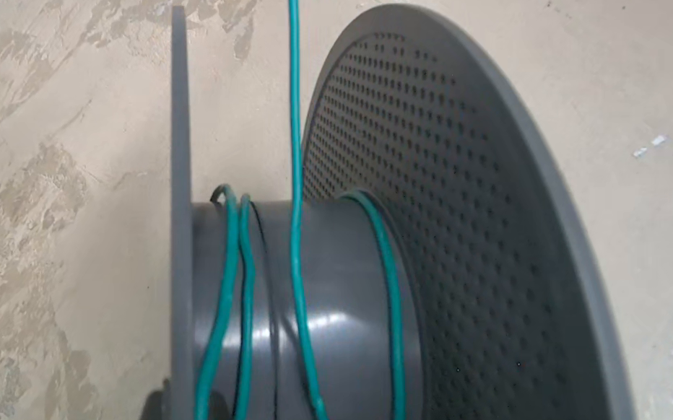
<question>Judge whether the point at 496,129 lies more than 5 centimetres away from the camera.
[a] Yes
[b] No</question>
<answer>a</answer>
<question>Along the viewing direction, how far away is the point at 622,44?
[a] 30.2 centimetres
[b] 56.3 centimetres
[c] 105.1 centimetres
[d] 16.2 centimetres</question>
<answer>a</answer>
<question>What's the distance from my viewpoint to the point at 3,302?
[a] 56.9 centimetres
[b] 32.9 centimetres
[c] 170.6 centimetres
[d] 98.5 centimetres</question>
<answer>b</answer>
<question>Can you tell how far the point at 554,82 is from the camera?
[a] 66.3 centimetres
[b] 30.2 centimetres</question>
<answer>b</answer>
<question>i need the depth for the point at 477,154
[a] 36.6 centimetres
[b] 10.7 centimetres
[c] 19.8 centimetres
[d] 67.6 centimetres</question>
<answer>b</answer>
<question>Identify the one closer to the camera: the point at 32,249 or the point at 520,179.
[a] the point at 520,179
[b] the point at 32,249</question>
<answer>a</answer>
